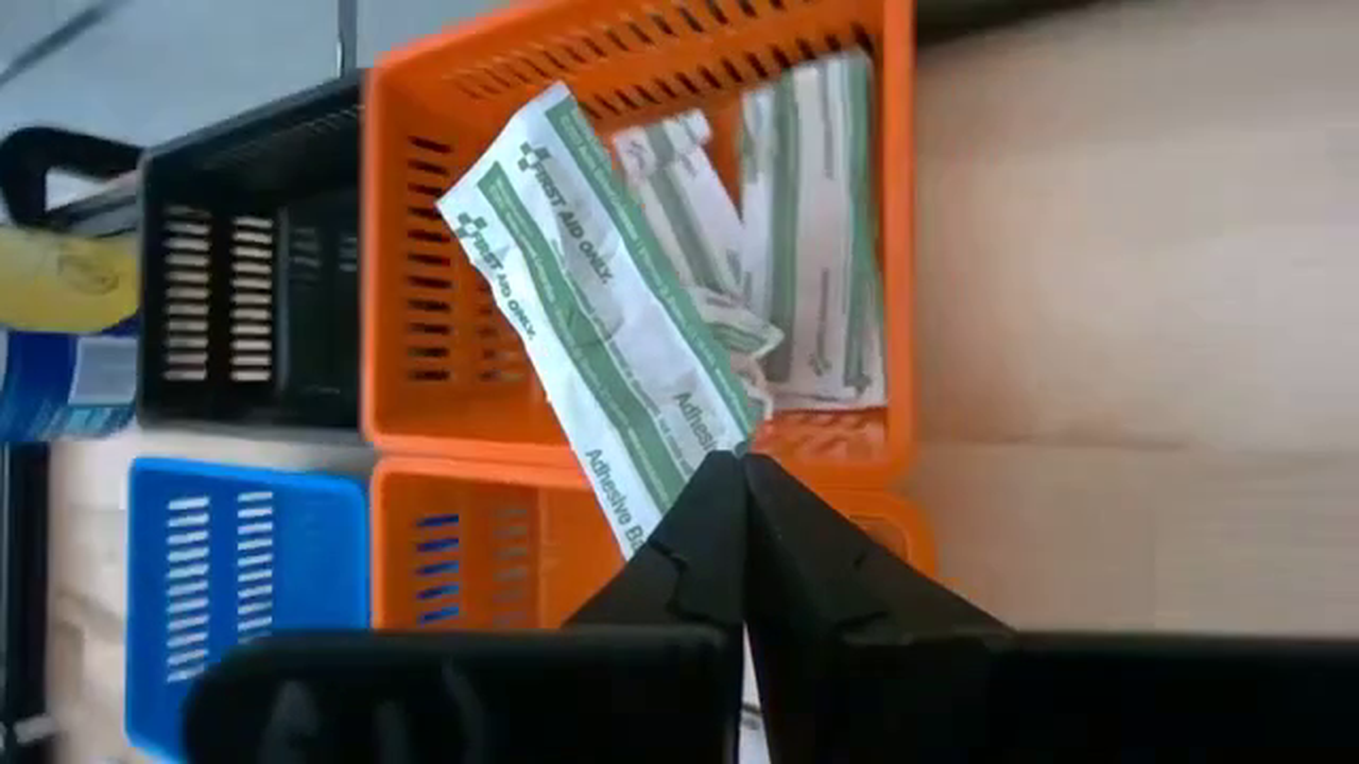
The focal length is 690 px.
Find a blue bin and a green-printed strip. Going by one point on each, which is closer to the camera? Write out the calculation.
Blue bin: at (247, 537), depth ~ 29.4 cm
Green-printed strip: at (568, 124), depth ~ 13.3 cm
Compare the depths: 13.3 < 29.4
Answer: green-printed strip
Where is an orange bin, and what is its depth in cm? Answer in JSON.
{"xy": [497, 554], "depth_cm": 21.9}
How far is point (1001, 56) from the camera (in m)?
0.166
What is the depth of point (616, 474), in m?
0.125
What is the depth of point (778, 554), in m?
0.077
